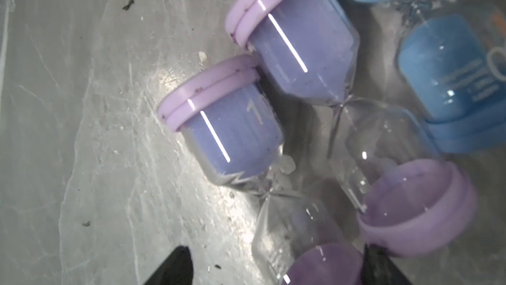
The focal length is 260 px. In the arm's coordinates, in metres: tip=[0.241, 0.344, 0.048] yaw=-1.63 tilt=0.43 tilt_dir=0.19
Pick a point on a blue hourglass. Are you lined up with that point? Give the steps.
Blue hourglass: pixel (480, 78)
Spot straight below the gripper: (278, 250)
Error right in the image: about 0.063 m
Error up in the image: about 0.062 m
Image right, in the arm's axes = (cos(yaw), sin(yaw)) = (cos(-1.63), sin(-1.63)) = (-0.059, -0.998)
Image up, in the arm's axes = (-sin(yaw), cos(yaw)) = (0.998, -0.059)
Move = error right * image right + error up * image up = 0.063 * (-0.059, -0.998) + 0.062 * (0.998, -0.059) = (0.058, -0.067) m
Goal = tip + move = (0.241, 0.344) + (0.058, -0.067) = (0.299, 0.277) m
Length of the move = sqrt(0.058^2 + (-0.067)^2) = 0.089 m
Lined up (within 0.02 m)? 0.089 >= 0.02, so no
